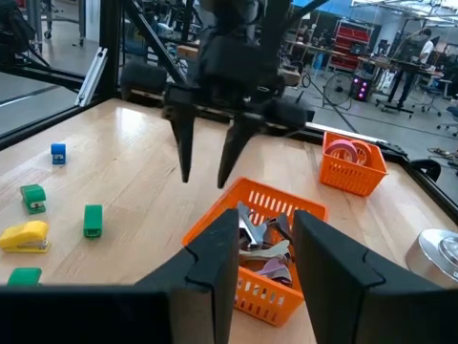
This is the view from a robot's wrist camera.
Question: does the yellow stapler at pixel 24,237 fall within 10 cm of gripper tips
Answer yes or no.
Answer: No.

